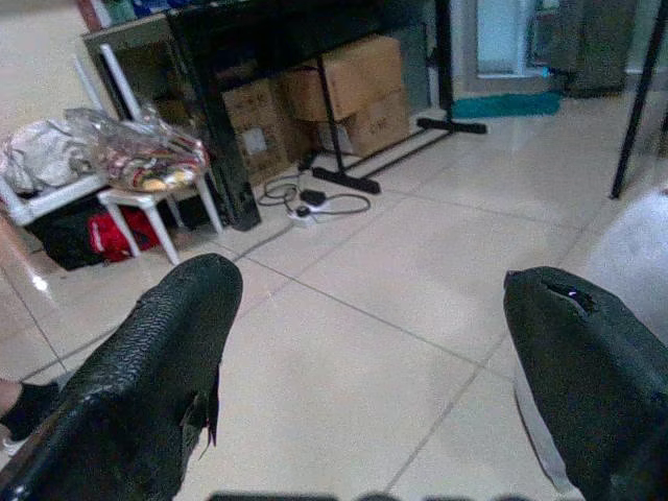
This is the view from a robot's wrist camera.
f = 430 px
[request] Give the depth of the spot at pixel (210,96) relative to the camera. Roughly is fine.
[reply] about 124 centimetres
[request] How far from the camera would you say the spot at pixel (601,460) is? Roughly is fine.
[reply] about 7 centimetres
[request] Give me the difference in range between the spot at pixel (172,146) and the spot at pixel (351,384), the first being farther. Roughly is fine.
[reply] about 38 centimetres
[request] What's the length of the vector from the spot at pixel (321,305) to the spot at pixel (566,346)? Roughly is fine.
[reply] about 98 centimetres
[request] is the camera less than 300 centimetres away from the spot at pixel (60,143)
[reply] yes
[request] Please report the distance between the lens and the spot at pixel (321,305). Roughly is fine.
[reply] about 104 centimetres
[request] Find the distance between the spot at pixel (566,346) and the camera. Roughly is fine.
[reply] about 8 centimetres
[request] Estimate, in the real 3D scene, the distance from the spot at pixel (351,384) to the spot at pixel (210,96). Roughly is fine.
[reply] about 91 centimetres
